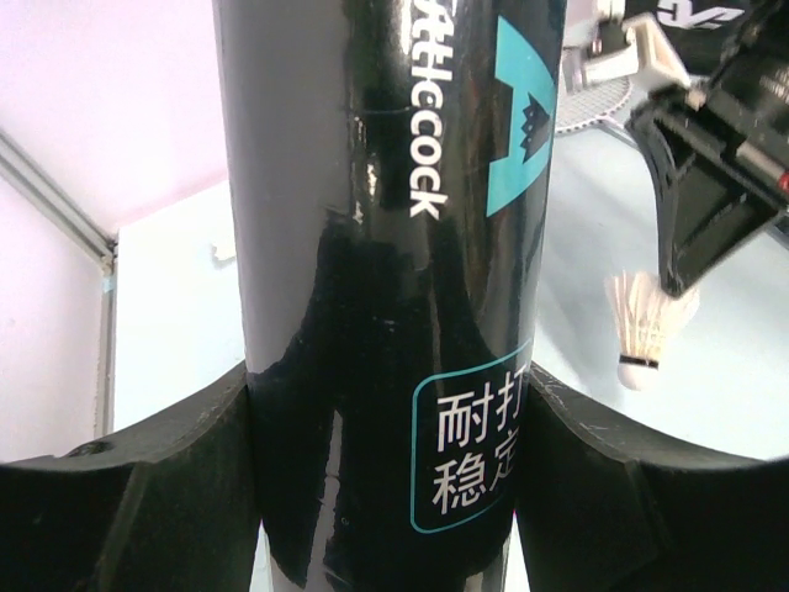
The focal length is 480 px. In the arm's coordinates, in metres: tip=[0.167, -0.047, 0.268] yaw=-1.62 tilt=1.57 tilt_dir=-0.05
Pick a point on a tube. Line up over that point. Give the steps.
Tube: pixel (390, 123)
Going straight down, the gripper lands at: (392, 356)
Gap right in the image ≈ 0.022 m
Gap up in the image ≈ -0.016 m, after correcting for the viewing angle (in raw pixels, the point is above the landing spot)
Image right, in the arm's axes = (cos(yaw), sin(yaw)) = (cos(-1.62), sin(-1.62)) = (-0.049, -0.999)
Image up, in the arm's axes = (-sin(yaw), cos(yaw)) = (0.999, -0.049)
Move = gap right × image right + gap up × image up = 0.022 × (-0.049, -0.999) + (-0.016) × (0.999, -0.049) = (-0.017, -0.021) m
New position = tip + move = (0.167, -0.047) + (-0.017, -0.021) = (0.150, -0.068) m
Distance to move = √((-0.017)² + (-0.021)²) = 0.027 m
Lined up before moving (within 0.02 m)? 0.027 ≥ 0.02, so no
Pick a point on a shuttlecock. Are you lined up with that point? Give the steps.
Shuttlecock: pixel (650, 315)
Going straight down, the gripper lands at: (392, 356)
Gap right in the image ≈ 0.139 m
Gap up in the image ≈ 0.125 m
Image right, in the arm's axes = (cos(yaw), sin(yaw)) = (cos(-1.62), sin(-1.62)) = (-0.049, -0.999)
Image up, in the arm's axes = (-sin(yaw), cos(yaw)) = (0.999, -0.049)
Move = gap right × image right + gap up × image up = 0.139 × (-0.049, -0.999) + 0.125 × (0.999, -0.049) = (0.118, -0.145) m
New position = tip + move = (0.167, -0.047) + (0.118, -0.145) = (0.285, -0.192) m
Distance to move = √(0.118² + (-0.145)²) = 0.187 m
Lined up (within 0.02 m)? 0.187 ≥ 0.02, so no
